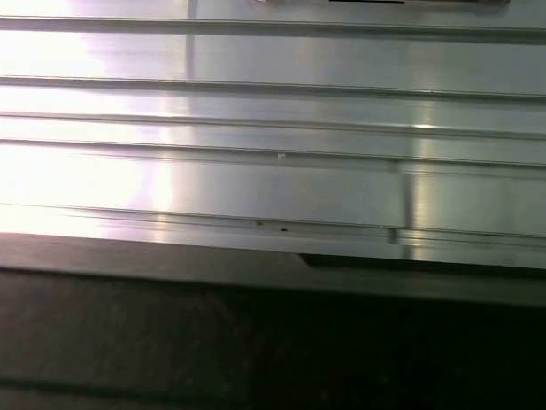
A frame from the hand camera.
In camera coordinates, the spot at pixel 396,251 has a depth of 21cm.
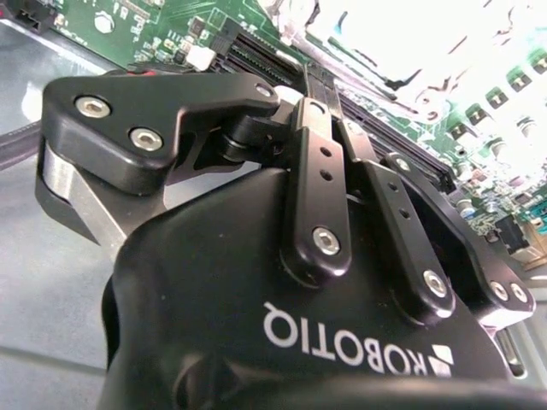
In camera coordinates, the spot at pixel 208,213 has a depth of 7cm.
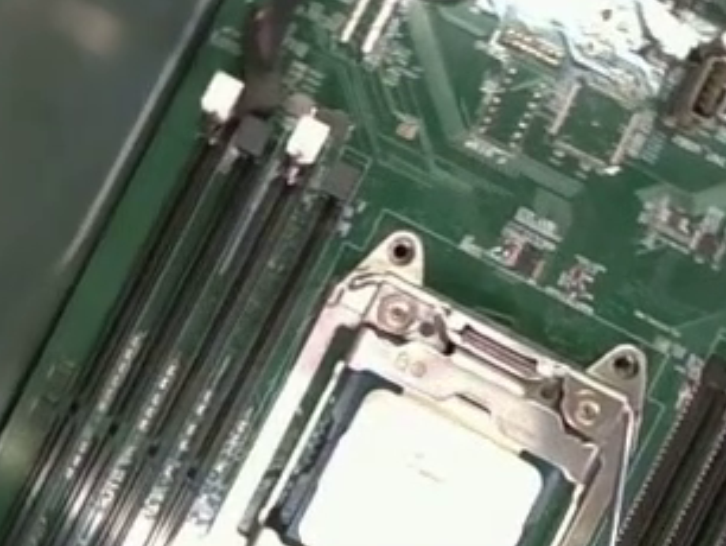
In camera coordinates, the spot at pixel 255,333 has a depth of 21cm.
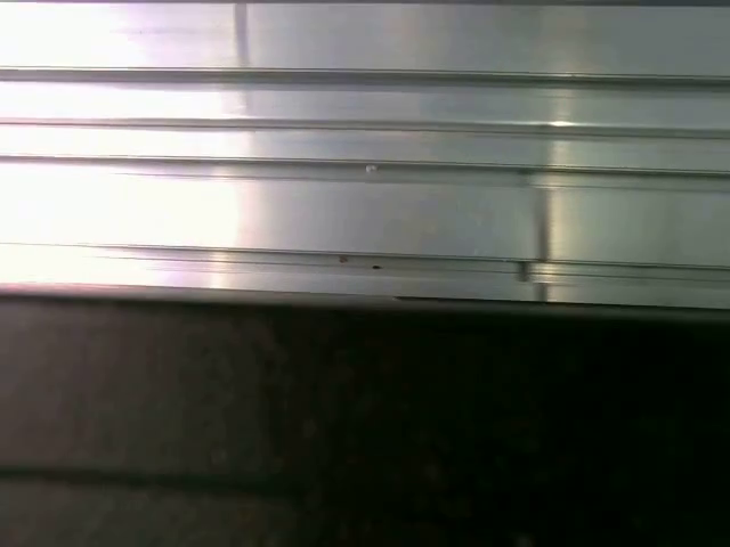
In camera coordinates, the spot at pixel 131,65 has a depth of 20cm.
